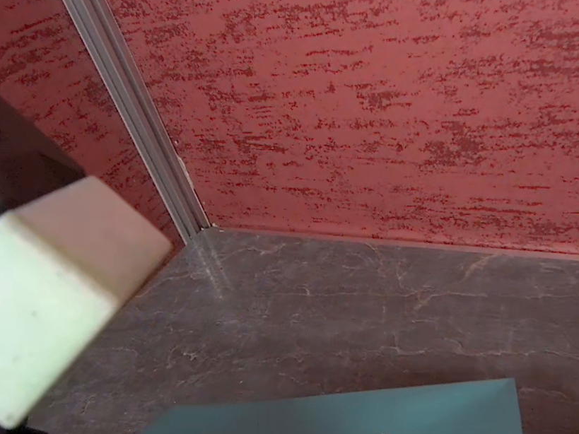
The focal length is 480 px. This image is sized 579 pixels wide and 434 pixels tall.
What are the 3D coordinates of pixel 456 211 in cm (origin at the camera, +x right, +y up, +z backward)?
(19.9, 0.6, -53.9)

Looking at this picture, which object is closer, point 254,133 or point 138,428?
point 138,428

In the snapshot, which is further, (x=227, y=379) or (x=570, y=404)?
(x=227, y=379)

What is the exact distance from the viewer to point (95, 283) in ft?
0.258

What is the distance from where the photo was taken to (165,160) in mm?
735

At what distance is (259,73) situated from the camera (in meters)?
0.581

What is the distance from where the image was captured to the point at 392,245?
576 millimetres

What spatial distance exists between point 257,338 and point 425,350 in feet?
0.611

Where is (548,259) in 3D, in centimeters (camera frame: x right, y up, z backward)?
(27.8, -4.2, -46.8)

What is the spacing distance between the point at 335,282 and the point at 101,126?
14.44 inches

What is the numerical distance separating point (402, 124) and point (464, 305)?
0.636 ft

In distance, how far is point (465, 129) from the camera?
475 mm

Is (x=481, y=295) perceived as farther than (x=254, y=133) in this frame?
No

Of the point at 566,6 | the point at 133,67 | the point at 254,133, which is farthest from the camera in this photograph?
the point at 133,67

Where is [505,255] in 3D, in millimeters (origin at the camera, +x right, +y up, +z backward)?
(242, -40, -495)

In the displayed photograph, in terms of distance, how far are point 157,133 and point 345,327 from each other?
1.289ft

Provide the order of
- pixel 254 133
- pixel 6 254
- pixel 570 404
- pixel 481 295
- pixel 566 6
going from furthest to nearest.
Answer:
pixel 254 133 → pixel 481 295 → pixel 566 6 → pixel 570 404 → pixel 6 254

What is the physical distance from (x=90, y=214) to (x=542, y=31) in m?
0.416

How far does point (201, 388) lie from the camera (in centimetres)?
49.7

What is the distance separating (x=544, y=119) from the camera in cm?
42.4

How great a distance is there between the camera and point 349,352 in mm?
465

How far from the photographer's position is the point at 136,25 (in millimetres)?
642

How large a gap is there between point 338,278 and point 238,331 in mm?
126
